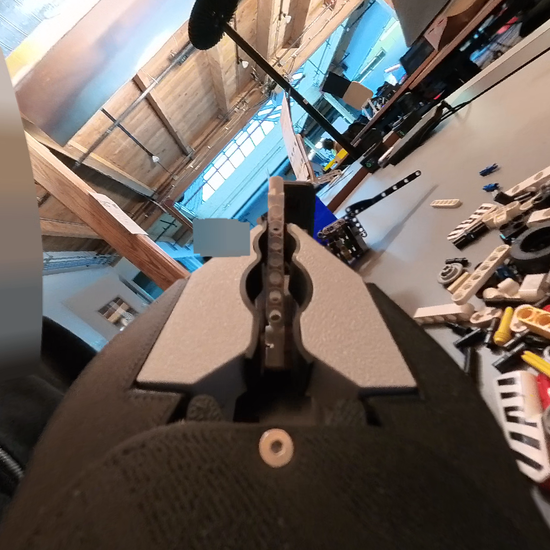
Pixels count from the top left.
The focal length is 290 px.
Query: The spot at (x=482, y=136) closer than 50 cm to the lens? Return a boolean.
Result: True
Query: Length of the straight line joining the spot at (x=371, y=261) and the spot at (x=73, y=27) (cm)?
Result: 289.8 cm
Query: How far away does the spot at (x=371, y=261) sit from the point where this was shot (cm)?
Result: 34.4 cm
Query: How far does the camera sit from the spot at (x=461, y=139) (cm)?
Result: 39.0 cm
